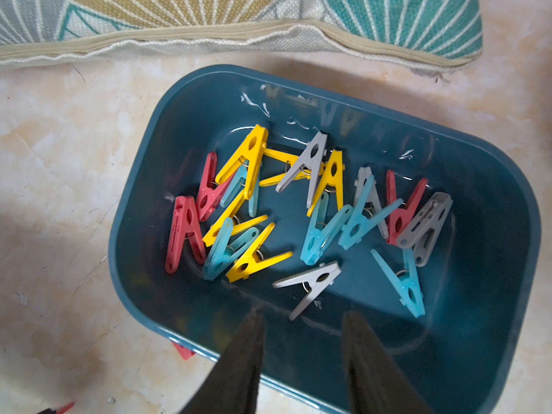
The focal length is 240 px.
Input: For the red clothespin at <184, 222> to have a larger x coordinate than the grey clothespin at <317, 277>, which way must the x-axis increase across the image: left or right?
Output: left
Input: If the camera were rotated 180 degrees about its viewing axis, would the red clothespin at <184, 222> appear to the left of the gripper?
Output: no
